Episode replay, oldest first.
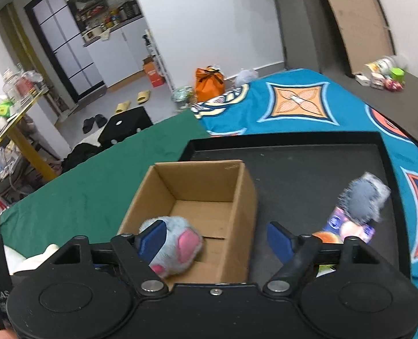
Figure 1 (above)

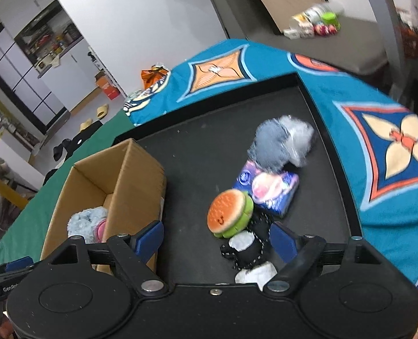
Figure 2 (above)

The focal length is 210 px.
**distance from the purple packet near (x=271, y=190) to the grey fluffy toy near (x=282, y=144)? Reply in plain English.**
Around 0.054 m, point to point.

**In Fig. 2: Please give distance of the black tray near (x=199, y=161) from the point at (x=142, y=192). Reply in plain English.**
Straight line: 0.112 m.

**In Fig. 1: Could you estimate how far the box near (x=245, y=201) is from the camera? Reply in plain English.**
Roughly 0.265 m from the viewpoint.

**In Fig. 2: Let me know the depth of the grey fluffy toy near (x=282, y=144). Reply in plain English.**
The depth is 0.233 m.

